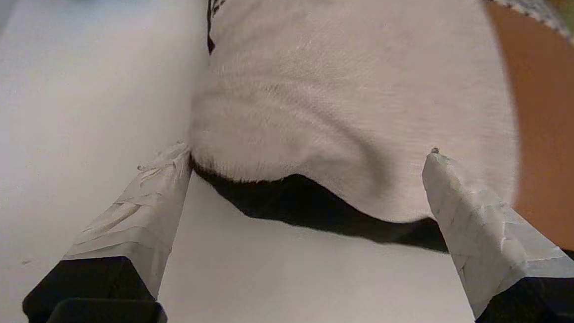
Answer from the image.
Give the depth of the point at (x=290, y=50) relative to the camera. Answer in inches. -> Roughly 8.2 inches.
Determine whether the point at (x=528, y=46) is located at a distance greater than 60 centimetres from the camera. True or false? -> False
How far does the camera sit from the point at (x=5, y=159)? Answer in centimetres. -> It's 23.0 centimetres away.
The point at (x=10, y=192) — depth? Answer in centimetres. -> Its depth is about 21.9 centimetres.
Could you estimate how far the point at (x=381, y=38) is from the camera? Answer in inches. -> The depth is 8.6 inches.
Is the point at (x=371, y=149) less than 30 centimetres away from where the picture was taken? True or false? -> True
